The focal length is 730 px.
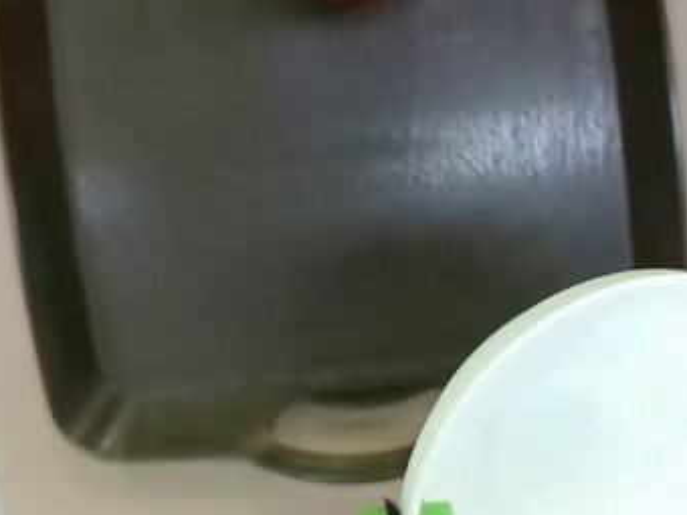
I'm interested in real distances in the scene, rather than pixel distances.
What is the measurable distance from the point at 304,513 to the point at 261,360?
0.08 metres

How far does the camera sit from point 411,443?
1.057 feet

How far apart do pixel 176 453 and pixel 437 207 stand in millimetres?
157

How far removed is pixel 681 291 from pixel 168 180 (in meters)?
0.24

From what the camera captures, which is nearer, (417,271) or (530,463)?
(530,463)

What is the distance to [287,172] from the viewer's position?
312 millimetres

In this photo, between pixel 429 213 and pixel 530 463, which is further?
pixel 429 213

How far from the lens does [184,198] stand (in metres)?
0.32

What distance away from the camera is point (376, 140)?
30.6cm

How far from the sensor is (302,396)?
32.7 cm

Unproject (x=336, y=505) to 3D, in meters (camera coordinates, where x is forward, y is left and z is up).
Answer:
(0.335, 0.004, -0.118)

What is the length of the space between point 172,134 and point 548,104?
0.16m

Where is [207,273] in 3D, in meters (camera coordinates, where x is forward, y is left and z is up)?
(0.322, 0.061, -0.007)

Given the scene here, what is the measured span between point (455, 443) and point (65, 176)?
0.817 feet

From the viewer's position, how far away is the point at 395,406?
0.32 metres

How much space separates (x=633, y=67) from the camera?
0.28 meters

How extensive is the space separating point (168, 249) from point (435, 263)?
118 millimetres

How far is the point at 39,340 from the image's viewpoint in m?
0.31

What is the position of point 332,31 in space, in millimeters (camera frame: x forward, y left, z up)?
(300, 5, 96)

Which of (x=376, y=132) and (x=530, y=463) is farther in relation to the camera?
(x=376, y=132)

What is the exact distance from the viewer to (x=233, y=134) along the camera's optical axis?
0.31m
